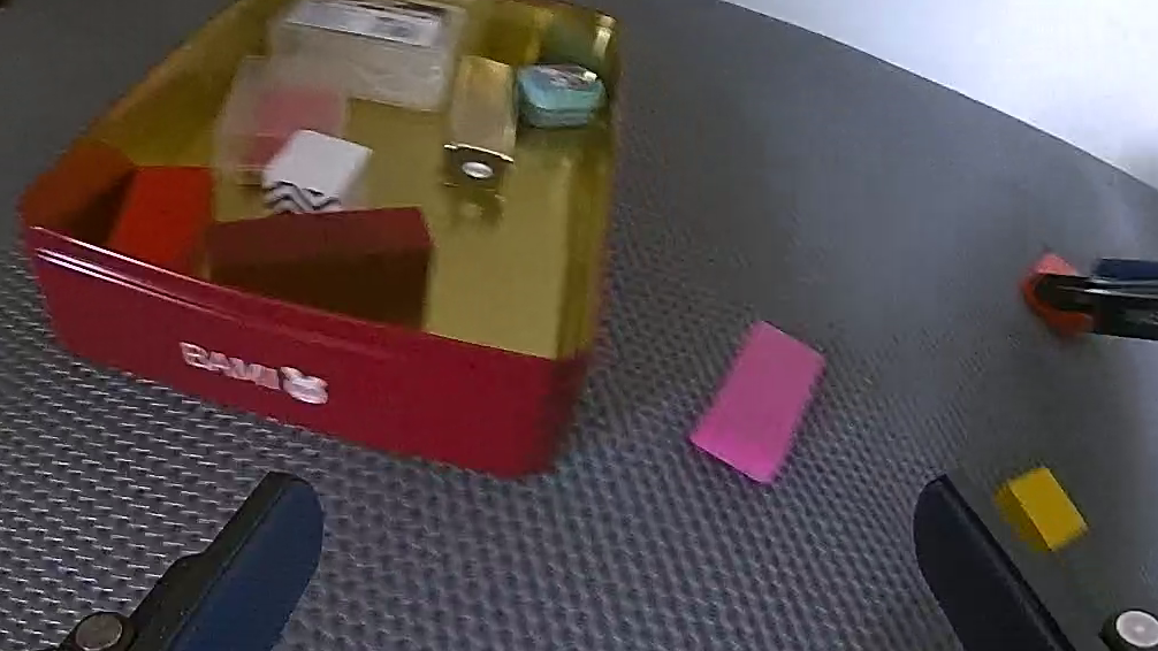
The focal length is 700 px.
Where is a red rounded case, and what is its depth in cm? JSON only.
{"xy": [1061, 323], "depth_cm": 32.0}
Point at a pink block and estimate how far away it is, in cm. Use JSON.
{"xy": [757, 403], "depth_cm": 22.5}
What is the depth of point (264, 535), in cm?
7.9
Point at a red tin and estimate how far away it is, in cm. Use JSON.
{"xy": [441, 385], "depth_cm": 16.7}
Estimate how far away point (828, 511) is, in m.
0.21
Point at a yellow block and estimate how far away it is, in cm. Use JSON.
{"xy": [1042, 508], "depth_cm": 22.4}
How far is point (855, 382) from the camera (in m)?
0.26
